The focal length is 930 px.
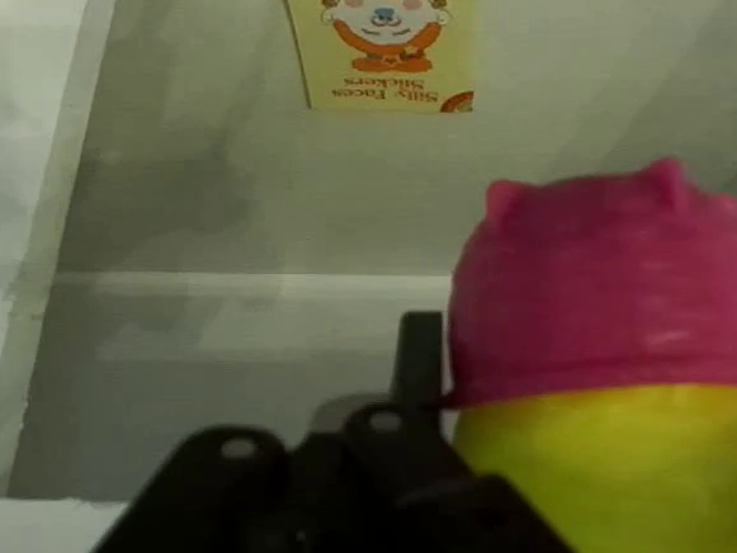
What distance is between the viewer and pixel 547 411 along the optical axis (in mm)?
140

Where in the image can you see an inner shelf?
(656, 143)

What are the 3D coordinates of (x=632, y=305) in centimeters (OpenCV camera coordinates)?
(4.1, 0.4, 14.2)

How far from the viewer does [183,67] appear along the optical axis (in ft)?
1.835

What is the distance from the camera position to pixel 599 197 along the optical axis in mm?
153

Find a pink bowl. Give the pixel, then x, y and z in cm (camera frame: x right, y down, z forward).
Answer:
(618, 293), at (3.9, 0.3, 14.3)

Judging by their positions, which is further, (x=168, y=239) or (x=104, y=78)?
(x=168, y=239)

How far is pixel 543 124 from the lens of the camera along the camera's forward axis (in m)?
0.593

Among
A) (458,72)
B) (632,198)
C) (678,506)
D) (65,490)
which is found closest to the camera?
(678,506)

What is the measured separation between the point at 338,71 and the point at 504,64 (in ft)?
0.325

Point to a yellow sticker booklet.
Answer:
[388, 28]

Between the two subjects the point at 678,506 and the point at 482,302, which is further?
the point at 482,302

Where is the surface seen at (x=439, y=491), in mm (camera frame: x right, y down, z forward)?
(8, 24, 103)

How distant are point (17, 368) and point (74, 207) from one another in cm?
38.7

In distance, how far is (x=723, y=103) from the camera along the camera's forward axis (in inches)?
22.11

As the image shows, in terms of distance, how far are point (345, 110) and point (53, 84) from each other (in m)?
0.228

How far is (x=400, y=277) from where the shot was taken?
0.807 meters

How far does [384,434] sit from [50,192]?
0.297 meters

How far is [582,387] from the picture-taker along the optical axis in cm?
13.9

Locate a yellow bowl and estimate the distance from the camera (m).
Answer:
[638, 478], 0.133 m

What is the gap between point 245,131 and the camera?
2.028 ft
